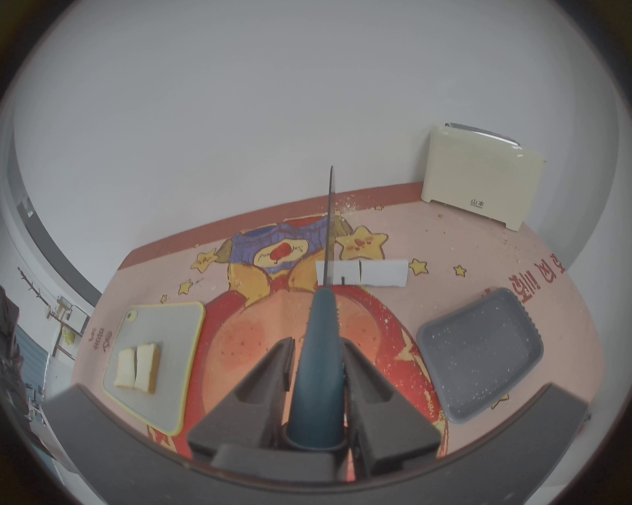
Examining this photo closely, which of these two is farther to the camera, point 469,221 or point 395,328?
point 469,221

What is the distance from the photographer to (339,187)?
0.40 meters

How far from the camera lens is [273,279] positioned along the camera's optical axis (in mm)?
249

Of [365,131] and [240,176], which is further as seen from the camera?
[240,176]

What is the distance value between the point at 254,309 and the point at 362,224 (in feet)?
0.75

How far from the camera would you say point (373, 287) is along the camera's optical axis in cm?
21.1

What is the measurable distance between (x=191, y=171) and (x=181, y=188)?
0.193ft

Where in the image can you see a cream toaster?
(480, 174)

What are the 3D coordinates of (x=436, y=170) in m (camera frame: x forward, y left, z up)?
(0.267, -0.231, 0.159)

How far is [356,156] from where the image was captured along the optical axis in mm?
345

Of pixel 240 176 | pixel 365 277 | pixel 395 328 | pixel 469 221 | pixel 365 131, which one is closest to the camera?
pixel 395 328

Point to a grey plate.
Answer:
(484, 351)

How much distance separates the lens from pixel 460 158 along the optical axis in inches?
8.75

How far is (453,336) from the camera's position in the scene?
14.1 centimetres

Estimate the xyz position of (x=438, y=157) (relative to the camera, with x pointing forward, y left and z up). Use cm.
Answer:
(24.8, -22.7, 17.8)

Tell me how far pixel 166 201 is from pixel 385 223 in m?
0.55

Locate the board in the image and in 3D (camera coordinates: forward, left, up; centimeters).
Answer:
(174,328), at (20.5, 22.0, -11.8)

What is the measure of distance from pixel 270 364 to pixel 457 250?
11.54 inches

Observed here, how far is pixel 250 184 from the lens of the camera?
1.219 ft

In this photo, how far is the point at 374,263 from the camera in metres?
0.20
